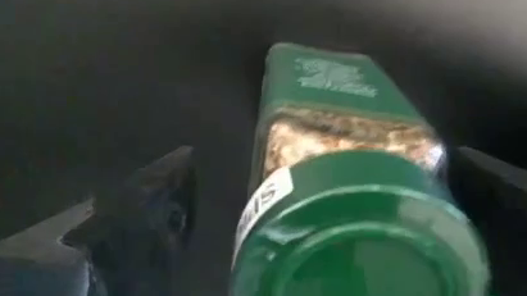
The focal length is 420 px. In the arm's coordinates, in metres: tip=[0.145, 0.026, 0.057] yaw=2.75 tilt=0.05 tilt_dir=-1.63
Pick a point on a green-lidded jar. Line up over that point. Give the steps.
Green-lidded jar: at (353, 233)
Where the gripper would land: (329, 164)
Error right in the picture: about 0.000 m
Error up in the picture: about 0.007 m, ignoring height (the point only appears below the landing spot because of the viewpoint)
Picture right, in the arm's axes = (cos(yaw), sin(yaw)) = (cos(2.75), sin(2.75)) = (-0.924, 0.382)
Picture up, in the arm's axes = (-sin(yaw), cos(yaw)) = (-0.382, -0.924)
Move = error right * picture right + error up * picture up = 0.000 * (-0.924, 0.382) + 0.007 * (-0.382, -0.924) = (-0.003, -0.006) m
Goal = tip + move = (0.145, 0.026) + (-0.003, -0.006) = (0.142, 0.020) m
Distance to move = sqrt((-0.003)^2 + (-0.006)^2) = 0.007 m
Already lined up (within 0.02 m)? 0.007 < 0.02, so yes
